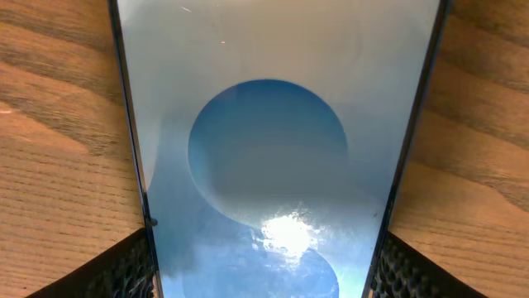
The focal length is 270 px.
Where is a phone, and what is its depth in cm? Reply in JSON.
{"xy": [274, 85], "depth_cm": 7.2}
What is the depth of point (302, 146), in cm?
7.8
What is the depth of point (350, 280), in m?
0.095
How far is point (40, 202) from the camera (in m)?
0.092
